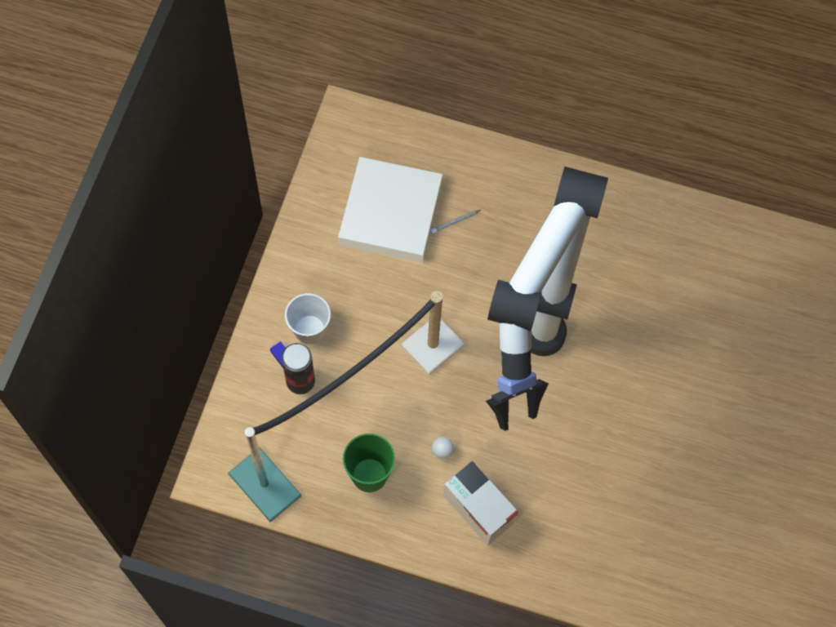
From the lens, the pencil at (454, 221) is about 9 ft away.
Seen from the camera, of the spot at (531, 399) and the box at (390, 210) the further one is the box at (390, 210).
The photo places the ball at (442, 447) at a depth of 9 ft.
Measured from the camera, the closer of the cup at (308, 317) and the spot at (831, 7) is the cup at (308, 317).
distance from the ball at (442, 447) to the cup at (308, 317) is roughly 1 ft
From where the picture was taken, the spot at (549, 520) is about 9 ft away.
